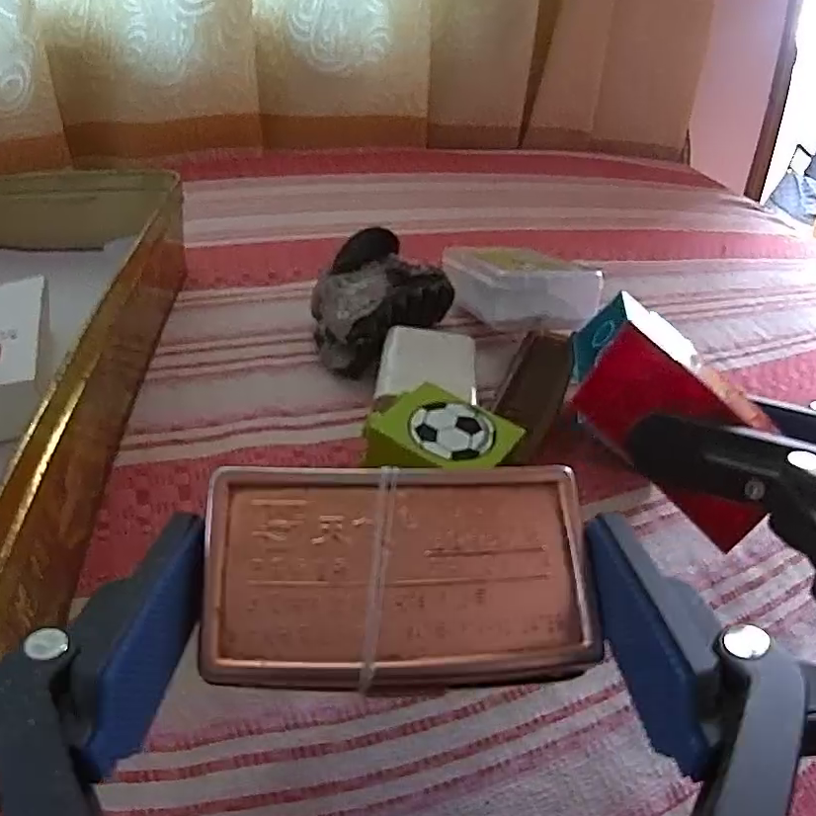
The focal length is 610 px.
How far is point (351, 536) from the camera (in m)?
0.108
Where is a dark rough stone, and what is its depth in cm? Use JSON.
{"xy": [379, 306], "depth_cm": 24.4}
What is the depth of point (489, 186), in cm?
47.5
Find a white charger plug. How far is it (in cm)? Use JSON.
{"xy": [426, 363], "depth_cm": 22.6}
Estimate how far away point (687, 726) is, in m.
0.063
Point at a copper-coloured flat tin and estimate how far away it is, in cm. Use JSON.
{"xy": [394, 573], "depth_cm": 10.4}
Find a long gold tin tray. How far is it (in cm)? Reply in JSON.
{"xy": [88, 400], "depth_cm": 16.6}
